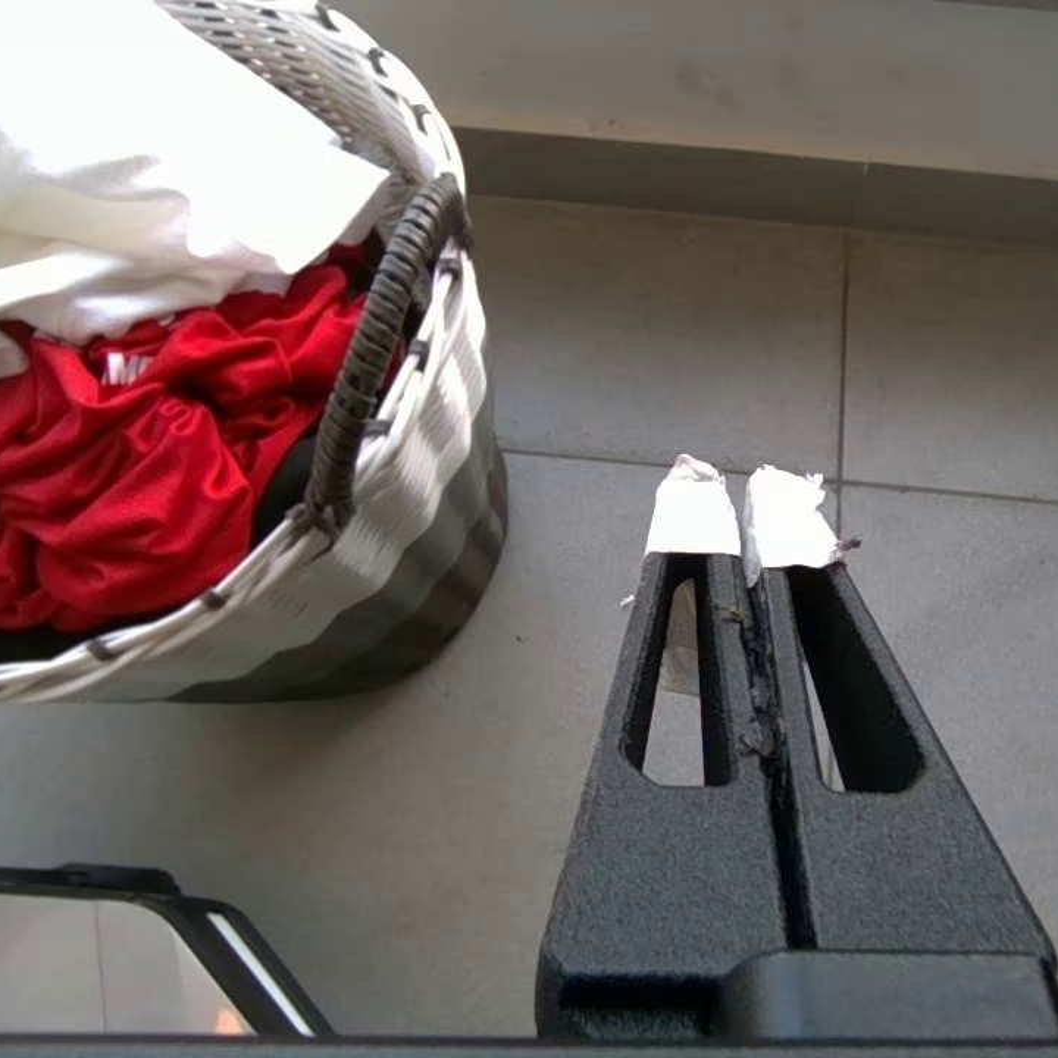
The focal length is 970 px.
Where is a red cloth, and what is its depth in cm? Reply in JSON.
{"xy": [99, 479], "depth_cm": 34.6}
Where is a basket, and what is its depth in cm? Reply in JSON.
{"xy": [353, 589], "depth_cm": 43.5}
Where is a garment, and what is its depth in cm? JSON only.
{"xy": [13, 163], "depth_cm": 32.3}
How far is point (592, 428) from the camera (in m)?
0.748
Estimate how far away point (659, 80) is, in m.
0.689
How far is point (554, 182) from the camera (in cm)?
79.0
